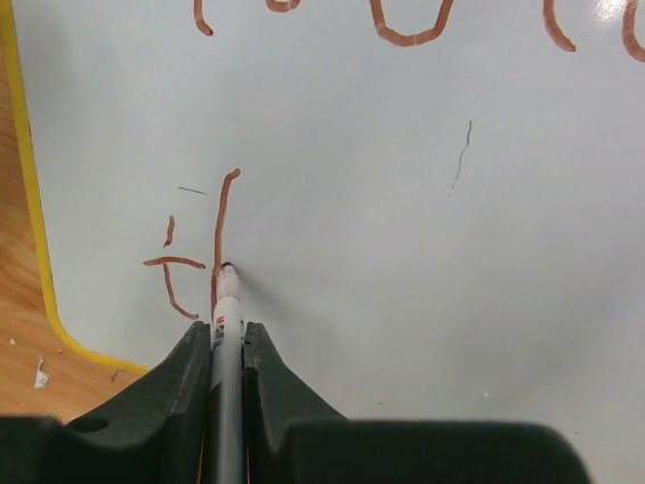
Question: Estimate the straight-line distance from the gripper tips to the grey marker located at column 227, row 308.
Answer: Approx. 9 mm

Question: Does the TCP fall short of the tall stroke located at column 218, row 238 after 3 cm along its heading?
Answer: Yes

